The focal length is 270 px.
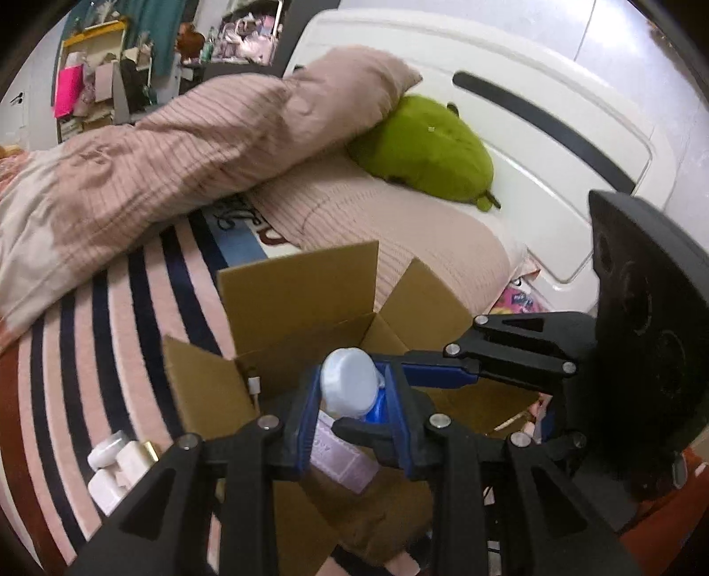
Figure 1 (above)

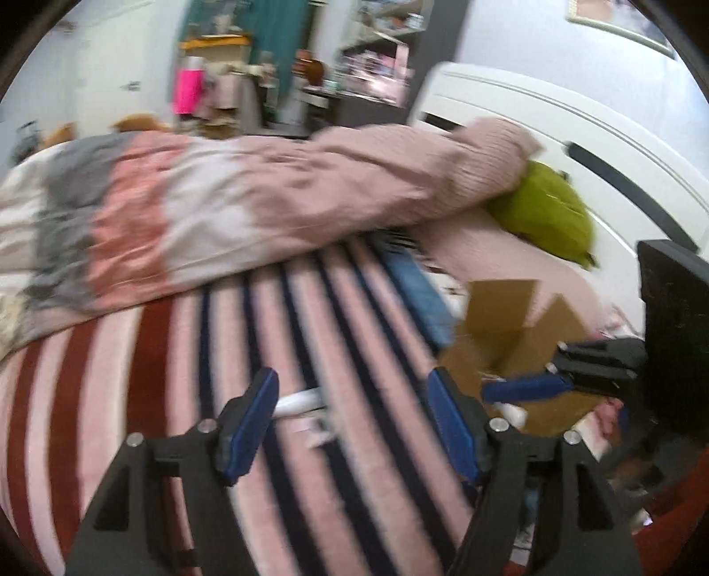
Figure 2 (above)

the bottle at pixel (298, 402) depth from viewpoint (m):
0.293
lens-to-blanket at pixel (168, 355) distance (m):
0.306
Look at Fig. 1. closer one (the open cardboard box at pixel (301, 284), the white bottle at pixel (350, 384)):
white bottle
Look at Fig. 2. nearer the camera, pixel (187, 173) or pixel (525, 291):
pixel (525, 291)
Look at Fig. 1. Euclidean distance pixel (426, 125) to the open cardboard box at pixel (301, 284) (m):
0.471
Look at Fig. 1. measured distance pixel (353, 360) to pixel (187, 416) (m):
0.084
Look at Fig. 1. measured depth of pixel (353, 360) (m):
0.114
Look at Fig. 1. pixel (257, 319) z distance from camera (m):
0.185
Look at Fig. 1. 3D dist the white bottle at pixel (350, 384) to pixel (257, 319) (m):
0.107
